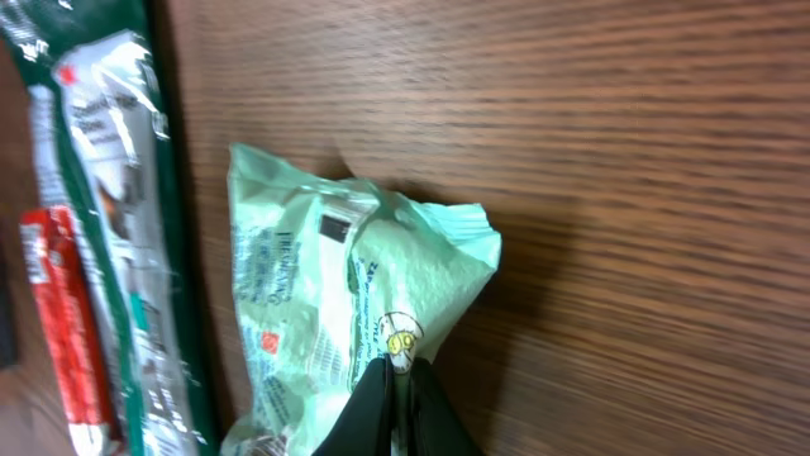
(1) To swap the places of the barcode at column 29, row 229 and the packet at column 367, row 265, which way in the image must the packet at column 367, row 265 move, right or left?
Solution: left
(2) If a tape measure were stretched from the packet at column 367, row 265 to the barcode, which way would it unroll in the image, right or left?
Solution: left
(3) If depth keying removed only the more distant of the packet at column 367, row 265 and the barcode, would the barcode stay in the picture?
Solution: no
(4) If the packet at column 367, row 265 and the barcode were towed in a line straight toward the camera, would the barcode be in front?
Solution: no
